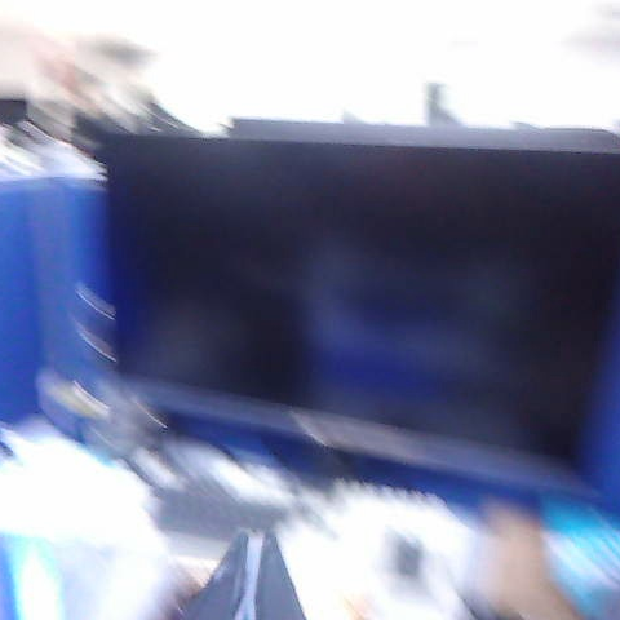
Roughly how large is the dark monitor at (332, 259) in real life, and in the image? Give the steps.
Actual size ~ 56.9 cm
Endpoints: (110, 228), (611, 299)
Size in the image = sqrt((611 - 110)**2 + (299 - 228)**2) = 506 px
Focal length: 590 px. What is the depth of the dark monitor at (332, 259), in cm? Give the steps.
Distance = focal length * actual size / size in the image = 590 * 56.9 / 506 = 66.3 cm
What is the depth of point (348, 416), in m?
0.713
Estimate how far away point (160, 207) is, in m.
0.697
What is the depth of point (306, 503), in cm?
77.7
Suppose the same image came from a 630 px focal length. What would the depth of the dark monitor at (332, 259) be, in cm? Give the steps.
Distance = focal length * actual size / size in the image = 630 * 56.9 / 506 = 70.8 cm
